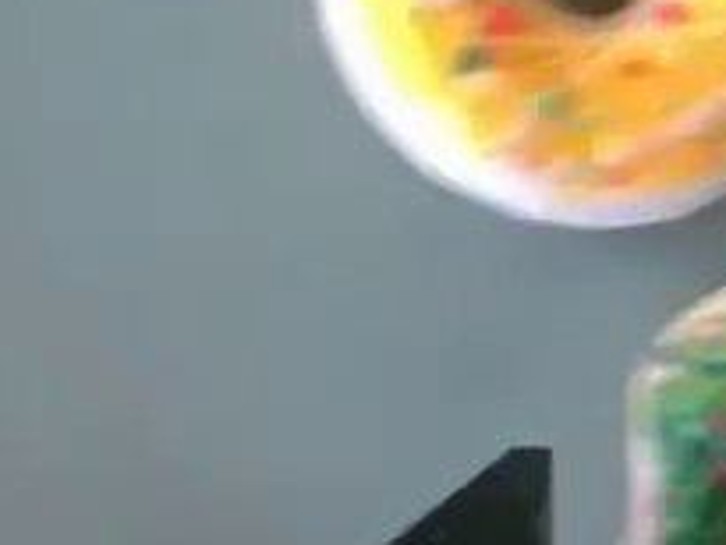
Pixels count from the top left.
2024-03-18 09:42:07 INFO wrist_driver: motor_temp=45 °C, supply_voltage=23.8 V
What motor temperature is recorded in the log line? The recorded motor temperature is 45 °C.
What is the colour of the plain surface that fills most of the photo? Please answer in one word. Grey
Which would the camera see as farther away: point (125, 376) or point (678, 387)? Point (125, 376)
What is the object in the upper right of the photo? It is a round, ring-shaped object that resembles a doughnut, with a yellow-orange face, multicoloured spots and a white rim.
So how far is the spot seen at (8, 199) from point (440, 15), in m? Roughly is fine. Approx. 0.06 m
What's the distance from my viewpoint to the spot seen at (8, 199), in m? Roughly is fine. Approx. 0.14 m
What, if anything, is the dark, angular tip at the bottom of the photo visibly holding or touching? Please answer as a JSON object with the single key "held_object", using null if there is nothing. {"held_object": null}
